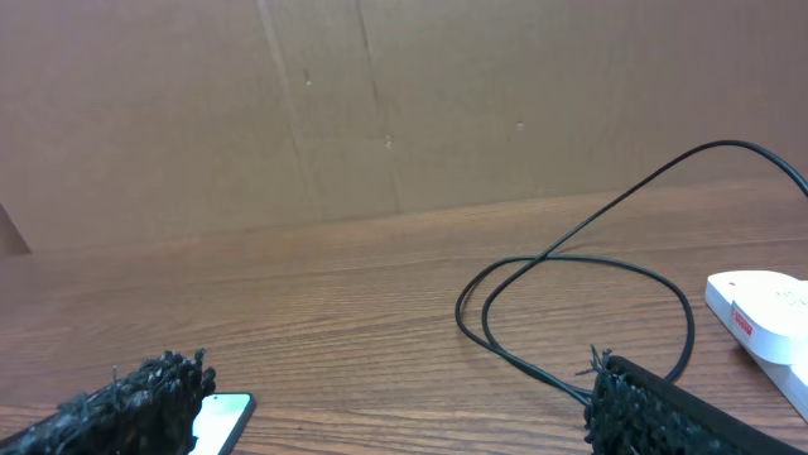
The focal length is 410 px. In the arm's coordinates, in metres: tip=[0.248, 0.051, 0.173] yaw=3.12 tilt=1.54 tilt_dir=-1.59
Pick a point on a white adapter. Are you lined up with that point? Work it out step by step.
White adapter: at (755, 298)
Spot straight below the gripper: below the picture
Gap right in the picture ≈ 0.213 m
Gap up in the picture ≈ 0.152 m
Picture right, in the arm's axes = (cos(yaw), sin(yaw)) = (cos(3.12), sin(3.12)) = (-1.000, 0.022)
Picture up, in the arm's axes = (-sin(yaw), cos(yaw)) = (-0.022, -1.000)
Move = gap right · picture right + gap up · picture up = 0.213 · (-1.000, 0.022) + 0.152 · (-0.022, -1.000) = (-0.216, -0.147) m
New position = tip + move = (0.248, 0.051) + (-0.216, -0.147) = (0.032, -0.096) m
Distance to move = √((-0.216)² + (-0.147)²) = 0.261 m
Lined up (within 0.02 m)? 0.261 ≥ 0.02, so no
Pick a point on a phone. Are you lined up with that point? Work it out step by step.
Phone: at (220, 422)
Spot straight below the gripper: below the picture
Gap right in the picture ≈ -0.184 m
Gap up in the picture ≈ 0.153 m
Picture right, in the arm's axes = (cos(yaw), sin(yaw)) = (cos(3.12), sin(3.12)) = (-1.000, 0.022)
Picture up, in the arm's axes = (-sin(yaw), cos(yaw)) = (-0.022, -1.000)
Move = gap right · picture right + gap up · picture up = -0.184 · (-1.000, 0.022) + 0.153 · (-0.022, -1.000) = (0.181, -0.157) m
New position = tip + move = (0.248, 0.051) + (0.181, -0.157) = (0.429, -0.106) m
Distance to move = √(0.181² + (-0.157)²) = 0.240 m
Lined up (within 0.02 m)? 0.240 ≥ 0.02, so no
